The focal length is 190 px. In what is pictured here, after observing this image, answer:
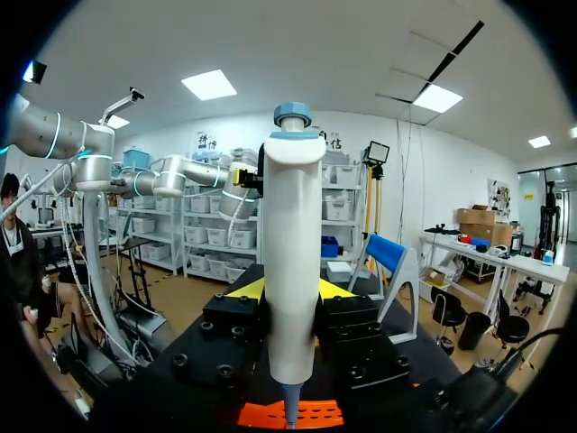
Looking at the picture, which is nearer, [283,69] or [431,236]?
[283,69]

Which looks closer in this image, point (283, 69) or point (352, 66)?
point (352, 66)

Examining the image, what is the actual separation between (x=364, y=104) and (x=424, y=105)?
3.041ft

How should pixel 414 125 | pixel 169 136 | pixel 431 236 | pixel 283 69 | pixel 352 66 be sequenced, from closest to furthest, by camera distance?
pixel 352 66 < pixel 283 69 < pixel 431 236 < pixel 414 125 < pixel 169 136

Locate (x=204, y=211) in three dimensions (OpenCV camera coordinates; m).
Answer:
(-1.185, 0.010, 2.370)

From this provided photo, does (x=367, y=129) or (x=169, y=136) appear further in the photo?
(x=169, y=136)

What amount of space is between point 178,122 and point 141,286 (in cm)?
290.3

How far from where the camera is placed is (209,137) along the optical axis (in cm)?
284.9

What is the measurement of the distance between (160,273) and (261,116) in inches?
115.63

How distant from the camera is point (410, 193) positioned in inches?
101.67

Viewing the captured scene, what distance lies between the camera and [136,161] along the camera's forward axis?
2.58 meters

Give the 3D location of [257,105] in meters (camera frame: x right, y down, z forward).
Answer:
(-0.537, -1.625, 2.573)

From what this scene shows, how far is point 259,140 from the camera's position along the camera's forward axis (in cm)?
277.9

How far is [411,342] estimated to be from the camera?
34.5cm

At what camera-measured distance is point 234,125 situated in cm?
281.3

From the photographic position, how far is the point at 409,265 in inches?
14.06

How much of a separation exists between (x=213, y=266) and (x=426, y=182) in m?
3.51

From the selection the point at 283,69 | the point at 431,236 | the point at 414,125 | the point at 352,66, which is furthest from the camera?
the point at 414,125

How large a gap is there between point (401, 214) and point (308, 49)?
2.55 m

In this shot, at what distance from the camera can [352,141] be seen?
8.695 ft

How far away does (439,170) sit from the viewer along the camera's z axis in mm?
2519

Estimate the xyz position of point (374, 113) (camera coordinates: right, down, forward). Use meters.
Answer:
(1.308, -1.551, 2.536)

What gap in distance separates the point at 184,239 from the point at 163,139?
2.15 metres
